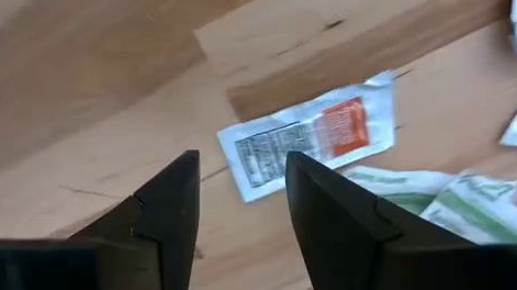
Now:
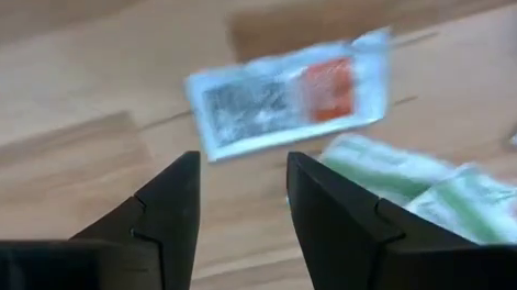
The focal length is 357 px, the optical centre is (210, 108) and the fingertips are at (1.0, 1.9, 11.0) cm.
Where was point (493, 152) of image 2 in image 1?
[486, 155]
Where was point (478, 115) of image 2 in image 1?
[466, 127]
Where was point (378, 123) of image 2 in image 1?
[390, 149]
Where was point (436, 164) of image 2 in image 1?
[439, 175]
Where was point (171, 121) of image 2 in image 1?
[214, 176]
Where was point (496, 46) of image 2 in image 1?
[469, 68]
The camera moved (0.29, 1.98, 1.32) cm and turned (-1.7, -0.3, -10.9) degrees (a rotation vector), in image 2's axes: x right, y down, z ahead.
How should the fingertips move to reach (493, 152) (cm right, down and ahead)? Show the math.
Same point in image 1: (486, 155)
Lens distortion: small
Corrected for the turn = (486, 155) rotated by (1.7, 0.3, 10.9) degrees = (475, 196)
Disparity in y = 196 − 152 = 44 px
Pixels from centre = 196 − 108 = 88 px
Depth = (focal length × move down − pixels from centre × move ahead) ÷ disparity = (357 × 1.98 − 88 × 1.32) ÷ 44 = (706.86 − 116.16) ÷ 44 = 590.7 ÷ 44 = 13.4 cm
Right of the camera ≈ 10.8 cm
Down from the camera ≈ 1.7 cm
Offset = (right, down, depth) − fingertips = (10.8, 1.7, 13.4) − (1.0, 1.9, 11.0) = (9.8, -0.2, 2.4) cm
Between the fingers? no
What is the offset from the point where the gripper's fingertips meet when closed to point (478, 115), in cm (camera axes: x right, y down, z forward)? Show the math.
Same point in image 1: (466, 127)
Lens distortion: small
Corrected for the turn = (466, 127) rotated by (1.7, 0.3, 10.9) degrees = (461, 165)
Disparity in y = 165 − 115 = 50 px
Pixels from centre = 165 − 108 = 57 px
Depth = (focal length × move down − pixels from centre × move ahead) ÷ disparity = (357 × 1.98 − 57 × 1.32) ÷ 50 = (706.86 − 75.24) ÷ 50 = 631.62 ÷ 50 = 12.6 cm
Right of the camera ≈ 9.6 cm
Down from the camera ≈ 0.3 cm
Offset = (right, down, depth) − fingertips = (9.6, 0.3, 12.6) − (1.0, 1.9, 11.0) = (8.6, -1.6, 1.6) cm
Between the fingers? no
